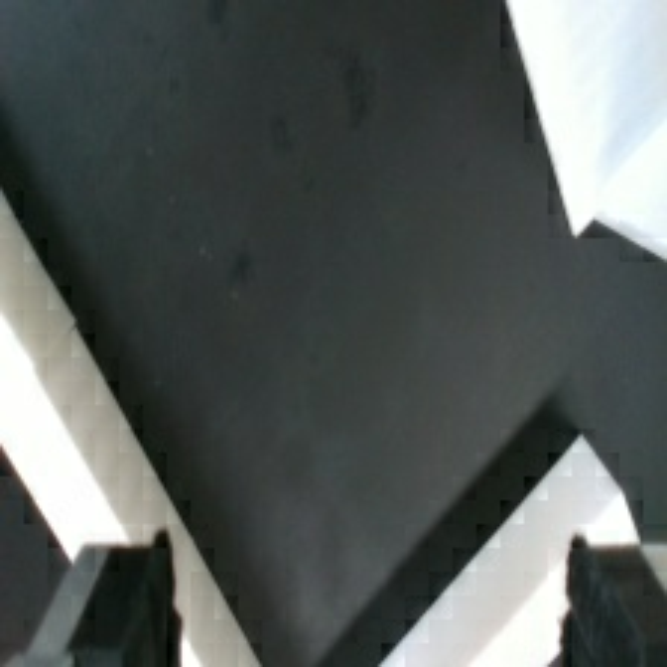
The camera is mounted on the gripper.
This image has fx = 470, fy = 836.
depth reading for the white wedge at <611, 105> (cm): 18.3
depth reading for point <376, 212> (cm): 18.7
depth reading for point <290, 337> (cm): 19.4
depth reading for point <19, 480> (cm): 19.7
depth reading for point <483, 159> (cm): 18.6
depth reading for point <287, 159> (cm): 18.2
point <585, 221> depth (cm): 19.0
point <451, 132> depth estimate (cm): 18.4
